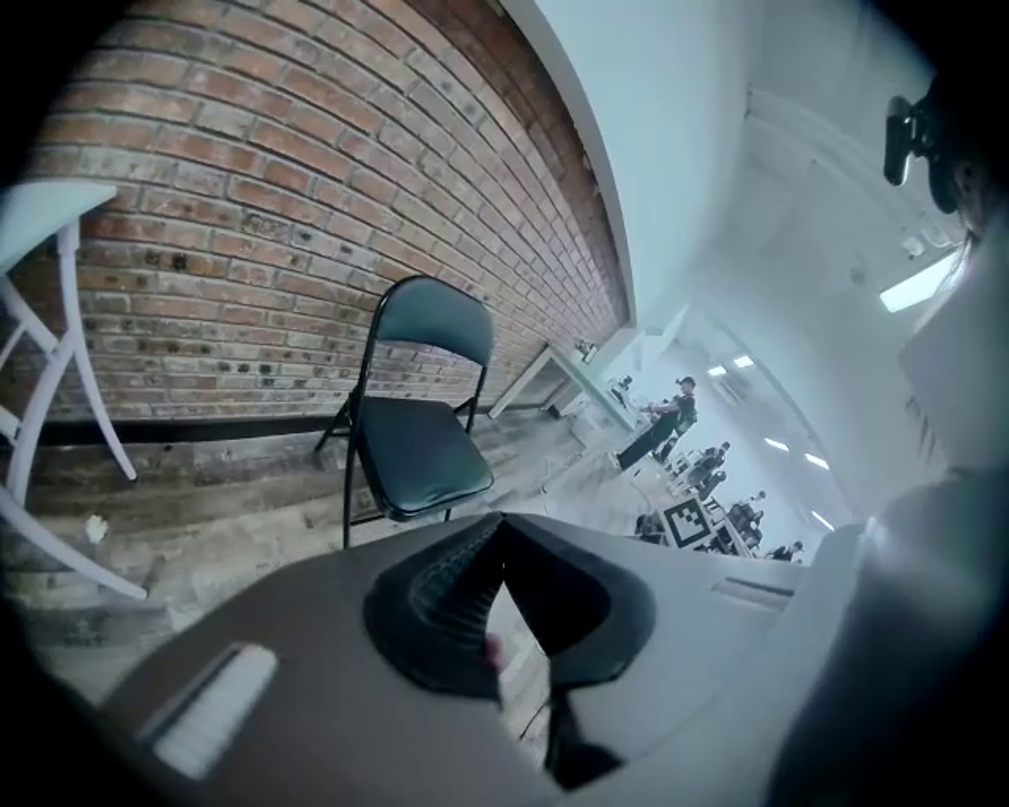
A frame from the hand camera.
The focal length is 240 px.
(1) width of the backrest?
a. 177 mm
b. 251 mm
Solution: a
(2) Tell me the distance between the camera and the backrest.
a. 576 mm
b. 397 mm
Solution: a
